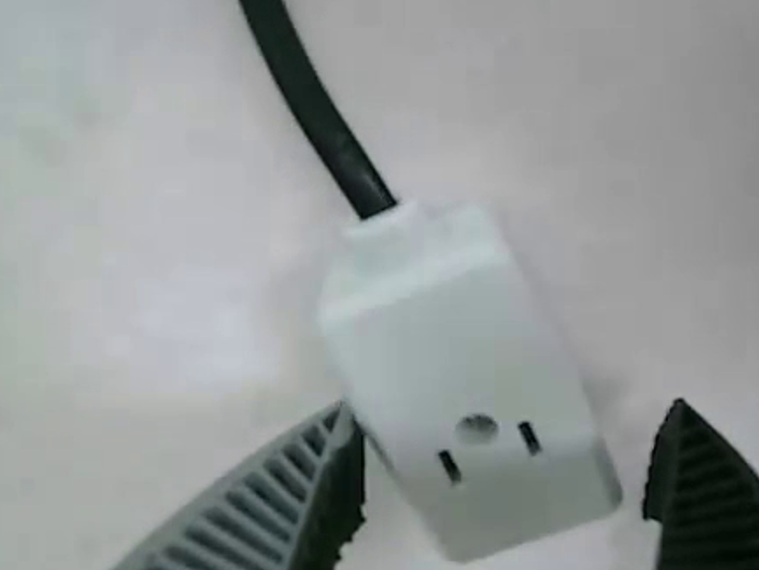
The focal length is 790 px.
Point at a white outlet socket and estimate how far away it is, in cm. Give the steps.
Pixel: (465, 379)
Edges: (377, 213), (539, 537)
Size in the image = sqrt((539 - 377)**2 + (537 - 213)**2) = 362 px
Real size ~ 5.6 cm
Depth = focal length * real size / size in the image = 790 * 5.6 / 362 = 12.2 cm
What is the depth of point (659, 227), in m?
0.117
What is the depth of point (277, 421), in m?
0.133
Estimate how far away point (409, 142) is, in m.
0.111
